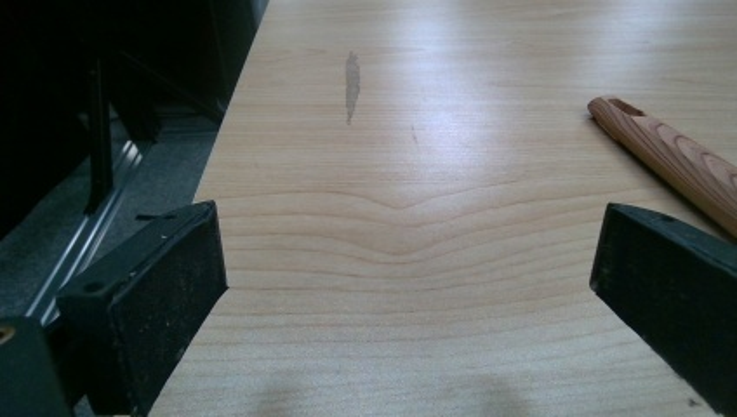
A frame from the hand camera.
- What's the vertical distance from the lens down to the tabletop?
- About 12.0 centimetres
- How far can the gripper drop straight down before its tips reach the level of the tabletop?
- About 3.7 centimetres
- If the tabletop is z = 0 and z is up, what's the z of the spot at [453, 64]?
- About 0.0 centimetres
